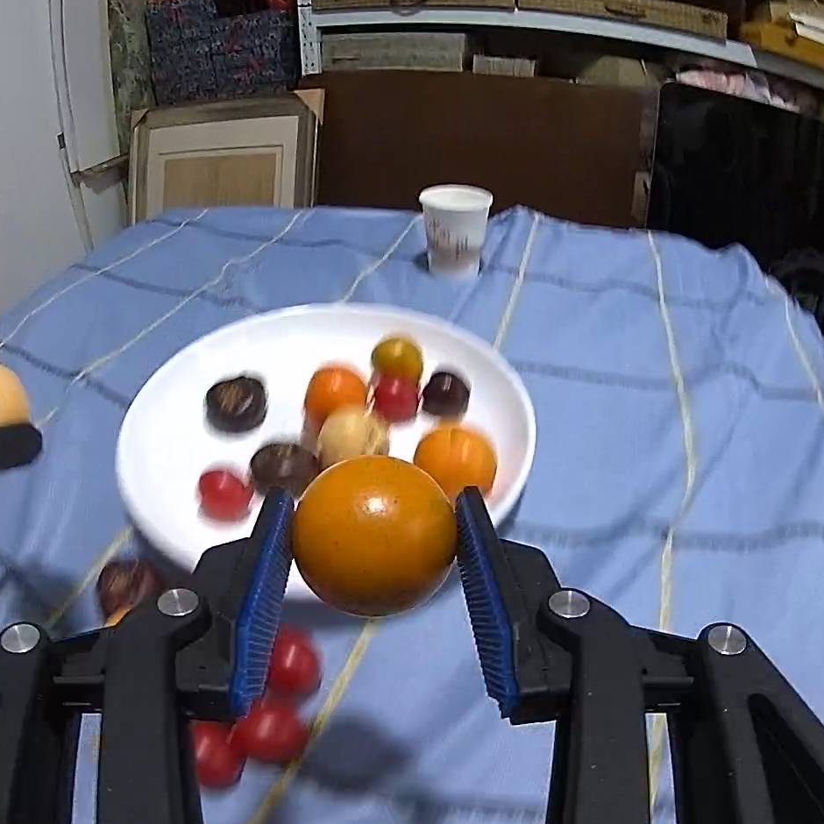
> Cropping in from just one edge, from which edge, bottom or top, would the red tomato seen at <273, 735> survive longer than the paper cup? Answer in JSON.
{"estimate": "top"}
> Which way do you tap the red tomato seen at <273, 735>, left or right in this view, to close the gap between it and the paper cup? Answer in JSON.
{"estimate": "right"}
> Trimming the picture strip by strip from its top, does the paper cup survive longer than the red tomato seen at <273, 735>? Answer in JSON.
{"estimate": "no"}
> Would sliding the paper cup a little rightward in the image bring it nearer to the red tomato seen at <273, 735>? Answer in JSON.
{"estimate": "no"}
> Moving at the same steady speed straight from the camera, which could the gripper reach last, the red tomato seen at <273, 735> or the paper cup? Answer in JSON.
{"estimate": "the paper cup"}
